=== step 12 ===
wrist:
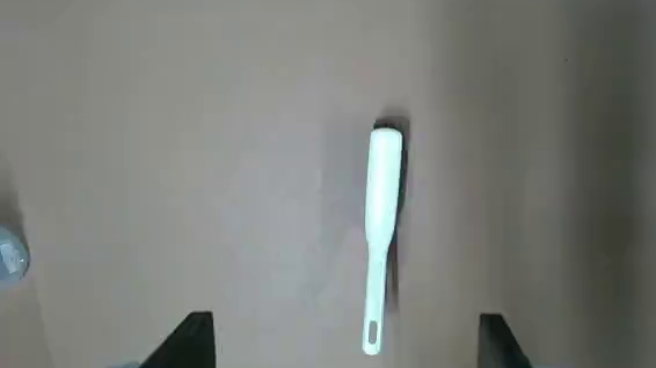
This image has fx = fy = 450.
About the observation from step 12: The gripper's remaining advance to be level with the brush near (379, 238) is 39.7 centimetres.
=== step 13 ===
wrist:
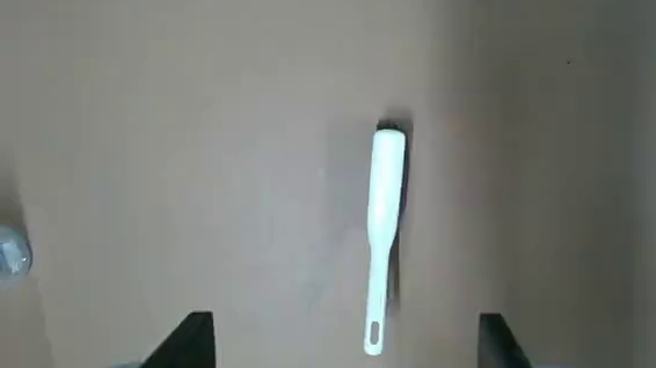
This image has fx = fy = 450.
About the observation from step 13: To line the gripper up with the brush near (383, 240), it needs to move 1.4 centimetres right.
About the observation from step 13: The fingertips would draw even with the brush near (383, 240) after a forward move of 39.9 centimetres.
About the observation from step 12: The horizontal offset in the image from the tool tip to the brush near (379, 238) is 1.0 centimetres right.
